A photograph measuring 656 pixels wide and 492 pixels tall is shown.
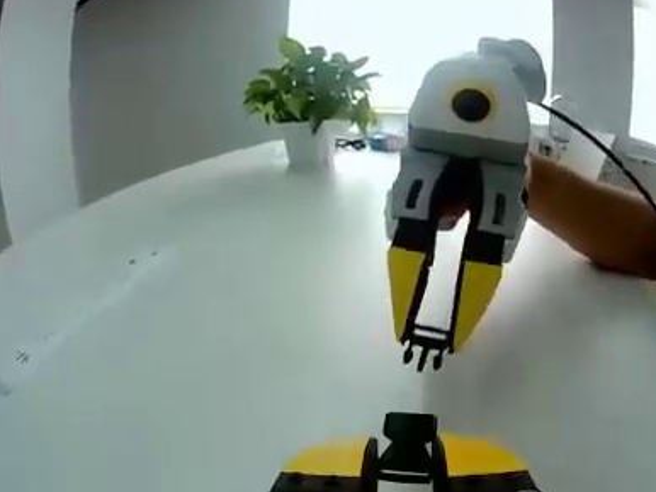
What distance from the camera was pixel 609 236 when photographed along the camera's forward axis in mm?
288

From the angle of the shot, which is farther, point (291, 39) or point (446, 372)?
point (291, 39)

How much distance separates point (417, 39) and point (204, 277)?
2.14 metres

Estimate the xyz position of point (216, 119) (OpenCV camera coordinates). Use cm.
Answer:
(-78.1, -85.5, 228.5)

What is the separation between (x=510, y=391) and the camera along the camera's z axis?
0.613ft

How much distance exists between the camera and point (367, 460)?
0.09m

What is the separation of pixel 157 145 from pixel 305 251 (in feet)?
7.99

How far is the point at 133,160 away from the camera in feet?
7.95

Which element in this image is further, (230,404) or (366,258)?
(366,258)

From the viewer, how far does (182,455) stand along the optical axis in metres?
0.16

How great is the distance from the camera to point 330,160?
1.01 meters

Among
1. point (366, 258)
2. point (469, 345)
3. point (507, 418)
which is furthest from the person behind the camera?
point (366, 258)

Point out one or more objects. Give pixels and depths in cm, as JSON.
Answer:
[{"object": "white tabletop", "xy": [141, 404], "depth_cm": 20.1}]

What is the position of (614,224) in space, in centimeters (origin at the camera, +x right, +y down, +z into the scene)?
(28.6, -2.7, 28.2)

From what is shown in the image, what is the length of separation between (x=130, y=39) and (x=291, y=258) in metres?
2.78

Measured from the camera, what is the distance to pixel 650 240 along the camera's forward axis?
0.875 feet

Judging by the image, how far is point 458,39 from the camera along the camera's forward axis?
185.2cm

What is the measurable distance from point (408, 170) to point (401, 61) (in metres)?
2.15
